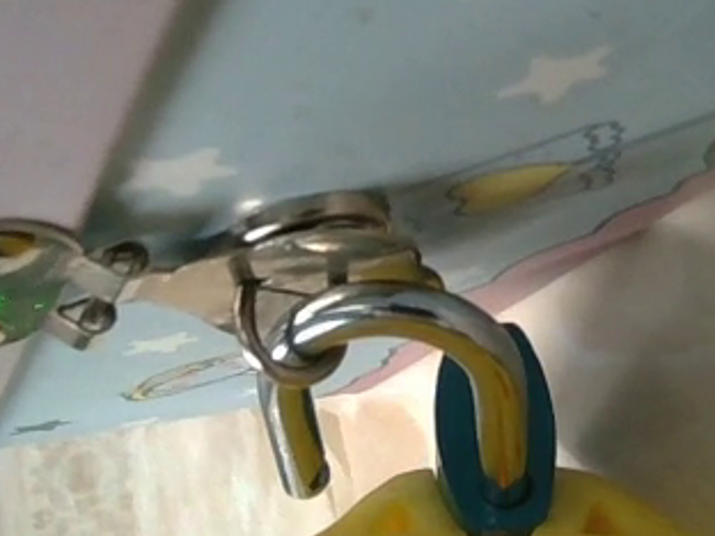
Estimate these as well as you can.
distance the spot at (537, 429) to the spot at (500, 154) (meters):
0.03
distance the spot at (420, 381) to the spot at (404, 221) (meters):
0.06
distance the spot at (315, 372) to the spot at (97, 289) (meters):
0.02
sensor-to-spot at (555, 365) distance (meters):
0.11
distance camera to the spot at (404, 221) (meters):
0.08
the spot at (420, 381) z-depth (meters):
0.14
the spot at (500, 154) depth (meters):
0.07
camera depth of the spot at (315, 372) (meters):
0.08
